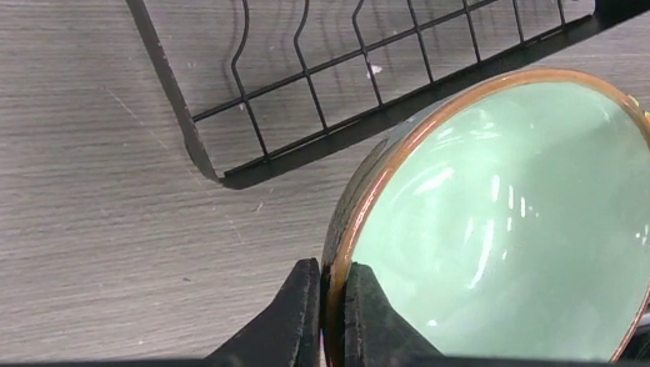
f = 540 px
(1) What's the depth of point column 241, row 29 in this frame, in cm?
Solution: 29.5
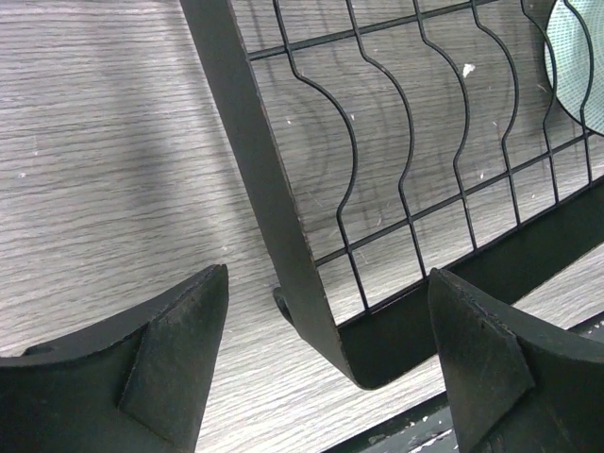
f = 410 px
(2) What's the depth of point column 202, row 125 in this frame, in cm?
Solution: 18.0
